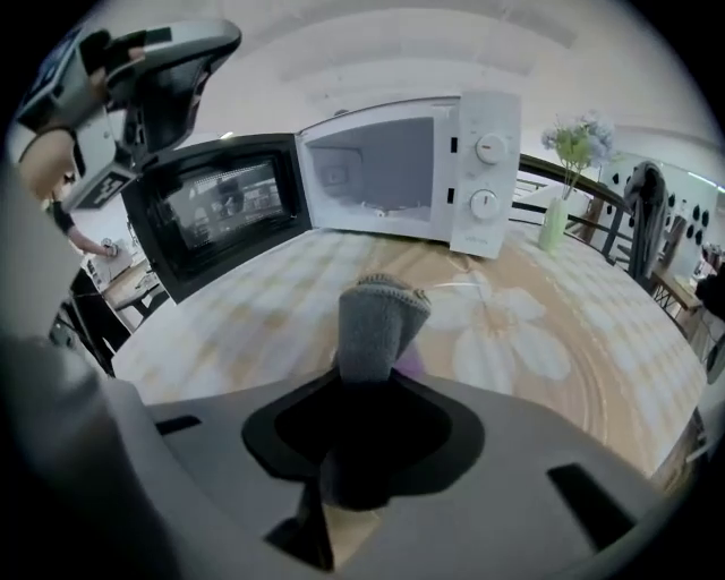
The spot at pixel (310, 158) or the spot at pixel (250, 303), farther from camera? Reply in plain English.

I think the spot at pixel (310, 158).

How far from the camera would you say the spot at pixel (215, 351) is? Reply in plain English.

Maybe 149 mm.

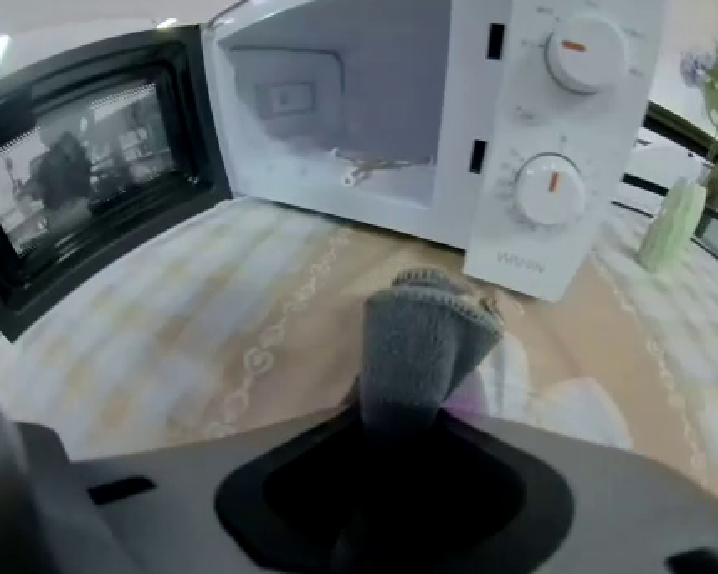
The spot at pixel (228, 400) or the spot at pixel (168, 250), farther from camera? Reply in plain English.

I think the spot at pixel (168, 250).

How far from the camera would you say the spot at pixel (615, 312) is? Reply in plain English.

Maybe 159 mm.

